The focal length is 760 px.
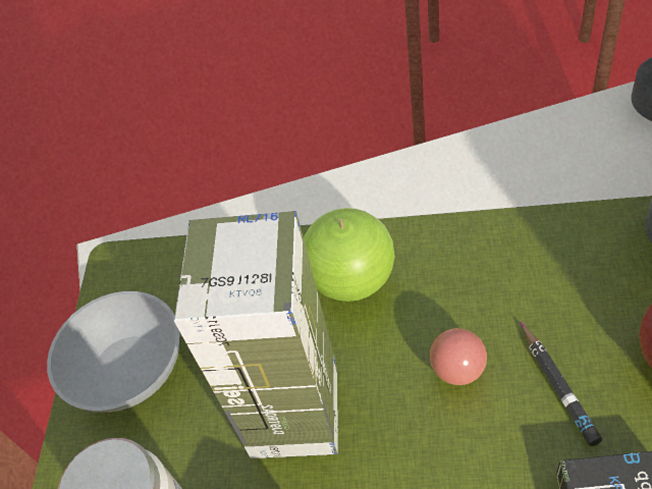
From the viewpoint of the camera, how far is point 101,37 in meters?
2.216

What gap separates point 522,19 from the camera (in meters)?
2.002

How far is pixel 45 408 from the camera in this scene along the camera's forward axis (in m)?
1.480

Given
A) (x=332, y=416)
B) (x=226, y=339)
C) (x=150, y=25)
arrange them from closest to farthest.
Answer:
(x=226, y=339) → (x=332, y=416) → (x=150, y=25)

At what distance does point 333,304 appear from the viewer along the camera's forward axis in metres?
0.645

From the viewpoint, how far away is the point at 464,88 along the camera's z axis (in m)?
1.872

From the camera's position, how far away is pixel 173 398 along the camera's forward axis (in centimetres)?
61.0

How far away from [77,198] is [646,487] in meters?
1.578

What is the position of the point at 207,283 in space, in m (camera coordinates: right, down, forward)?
(-0.067, 0.022, 0.427)

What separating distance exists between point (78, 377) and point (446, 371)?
300mm

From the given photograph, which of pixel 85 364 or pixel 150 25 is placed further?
pixel 150 25

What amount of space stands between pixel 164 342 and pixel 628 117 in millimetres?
484

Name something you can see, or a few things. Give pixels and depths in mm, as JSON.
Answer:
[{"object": "pencil", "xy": [562, 389], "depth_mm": 559}, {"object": "ball", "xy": [457, 357], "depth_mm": 554}, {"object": "box", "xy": [260, 332], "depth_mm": 425}, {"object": "bowl", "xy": [114, 351], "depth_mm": 641}]

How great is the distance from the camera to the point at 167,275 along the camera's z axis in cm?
68.9

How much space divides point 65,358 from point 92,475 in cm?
20.9

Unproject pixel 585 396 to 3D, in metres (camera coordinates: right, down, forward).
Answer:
(0.194, 0.114, 0.564)

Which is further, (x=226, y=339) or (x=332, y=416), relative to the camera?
(x=332, y=416)

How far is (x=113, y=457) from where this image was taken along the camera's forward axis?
43.8 centimetres
